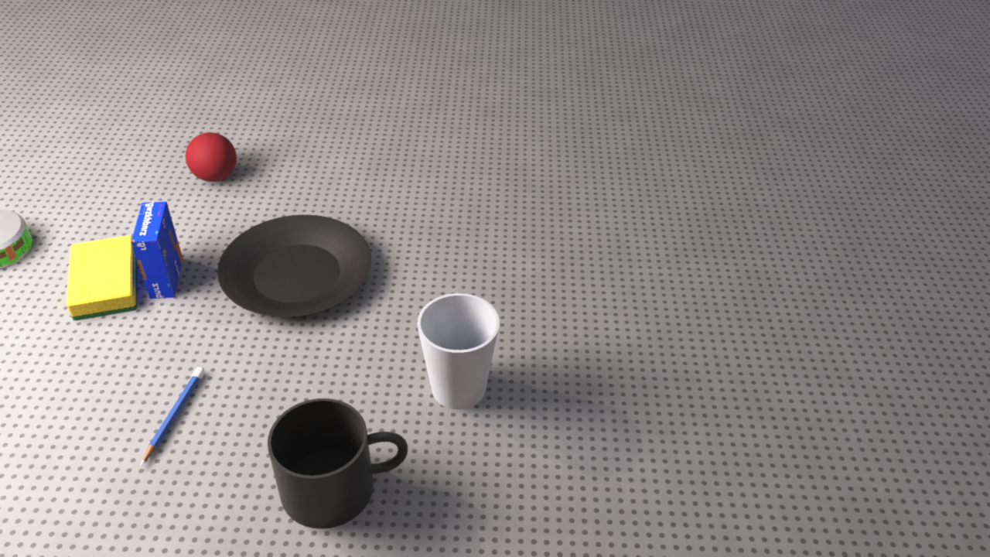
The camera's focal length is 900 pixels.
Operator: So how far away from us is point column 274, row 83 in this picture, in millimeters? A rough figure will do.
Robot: 1426 mm
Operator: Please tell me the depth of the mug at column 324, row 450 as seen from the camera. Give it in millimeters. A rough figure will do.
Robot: 915 mm
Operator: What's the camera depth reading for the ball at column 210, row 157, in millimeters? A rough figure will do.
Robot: 1192 mm
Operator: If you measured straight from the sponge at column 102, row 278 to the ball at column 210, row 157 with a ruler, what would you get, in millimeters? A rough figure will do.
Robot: 227 mm
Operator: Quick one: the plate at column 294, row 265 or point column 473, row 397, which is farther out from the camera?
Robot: the plate at column 294, row 265
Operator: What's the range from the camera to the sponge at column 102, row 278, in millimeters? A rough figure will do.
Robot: 1055 mm
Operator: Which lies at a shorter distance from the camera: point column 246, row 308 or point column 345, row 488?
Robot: point column 345, row 488
